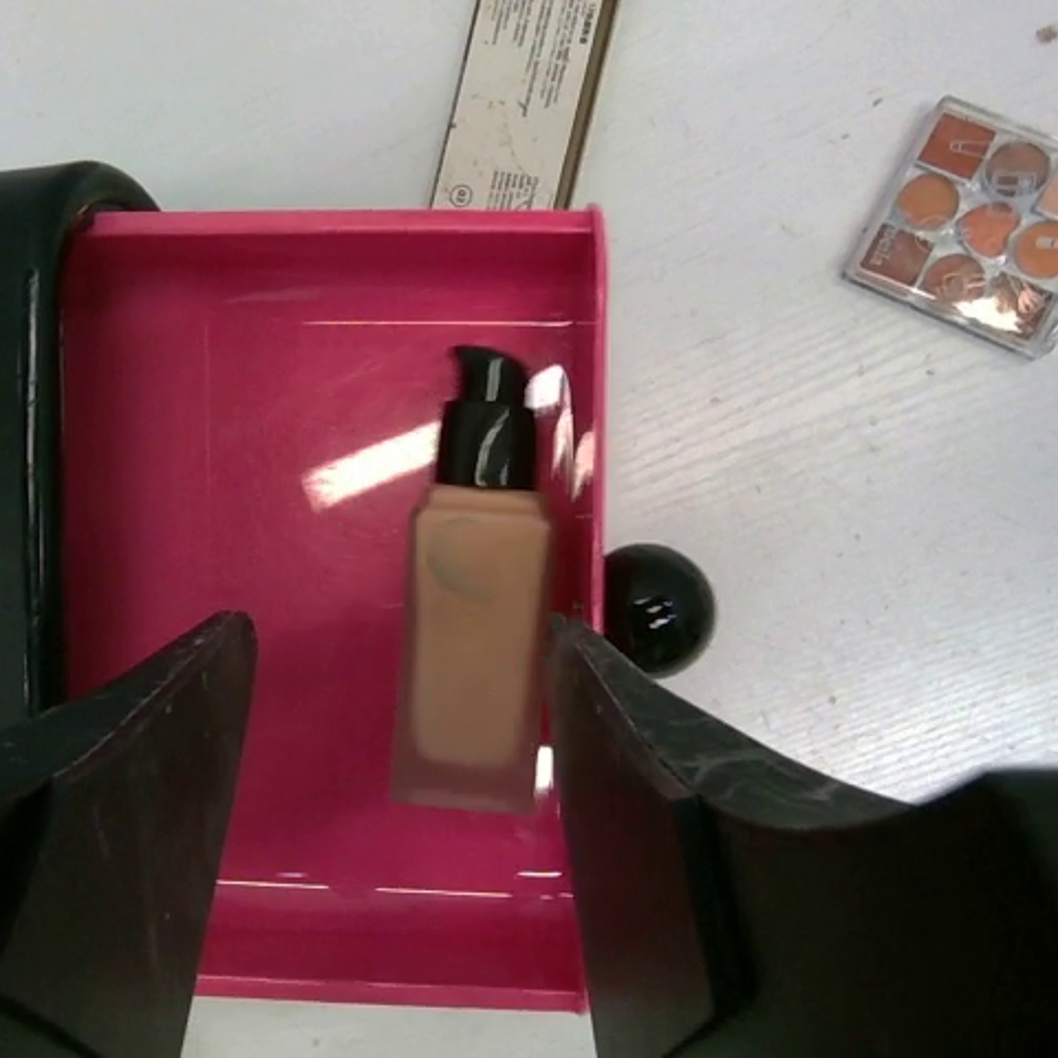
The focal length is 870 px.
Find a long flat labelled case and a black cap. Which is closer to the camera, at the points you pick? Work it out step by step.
Long flat labelled case: at (525, 100), depth ~ 31.9 cm
Black cap: at (490, 444), depth ~ 18.3 cm
Depths: 18.3 < 31.9
Closer: black cap
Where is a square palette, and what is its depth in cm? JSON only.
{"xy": [995, 221], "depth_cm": 29.0}
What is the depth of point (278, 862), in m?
0.216
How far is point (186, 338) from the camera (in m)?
0.213
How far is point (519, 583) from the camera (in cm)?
17.6
